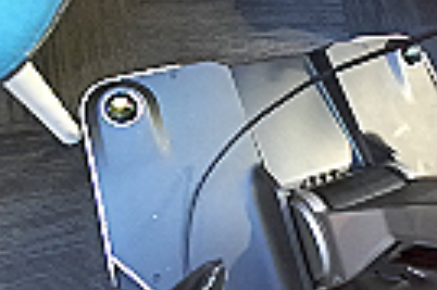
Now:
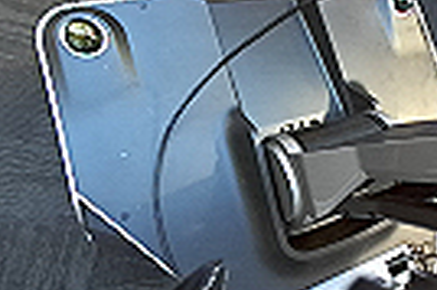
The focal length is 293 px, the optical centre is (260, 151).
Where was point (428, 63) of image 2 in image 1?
out of view
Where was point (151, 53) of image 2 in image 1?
[181, 118]
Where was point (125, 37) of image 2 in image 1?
[157, 105]
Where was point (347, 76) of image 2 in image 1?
[363, 128]
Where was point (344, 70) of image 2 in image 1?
[360, 122]
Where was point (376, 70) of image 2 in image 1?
[392, 120]
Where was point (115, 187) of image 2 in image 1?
[148, 249]
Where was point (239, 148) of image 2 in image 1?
[265, 205]
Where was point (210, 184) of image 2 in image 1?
[238, 241]
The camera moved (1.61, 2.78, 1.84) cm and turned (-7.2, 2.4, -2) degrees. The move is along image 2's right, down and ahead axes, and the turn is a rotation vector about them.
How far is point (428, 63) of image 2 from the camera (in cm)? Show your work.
Match in image 1: out of view, so can't triangulate
Depth by eye ~ 56.0 cm
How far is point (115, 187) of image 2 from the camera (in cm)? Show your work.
Match in image 1: (148, 249)
Lens distortion: small
With the camera's turn undone = (148, 249) rotated by (7.2, -2.4, 2) degrees = (135, 207)
Shift in x = 135 - 115 = 20 px
Pixels from centre = 135 - 260 = -125 px
Depth = (focal length * move right - pixels from centre * move ahead) / shift = (293 * 1.61 - (-125) * 1.84) / 20 = (471.73 - (-230)) / 20 = 701.73 / 20 = 35.1 cm
